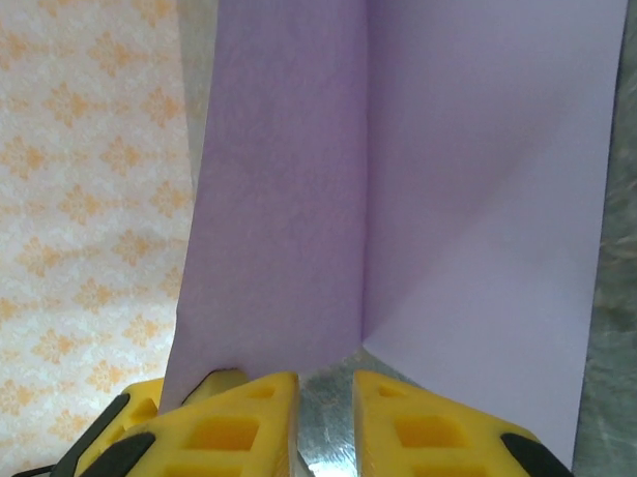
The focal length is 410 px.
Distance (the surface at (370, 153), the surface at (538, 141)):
8.1 centimetres
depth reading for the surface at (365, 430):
6.8 centimetres
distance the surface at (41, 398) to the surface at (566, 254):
75.7 centimetres
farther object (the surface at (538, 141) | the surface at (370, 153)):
the surface at (370, 153)
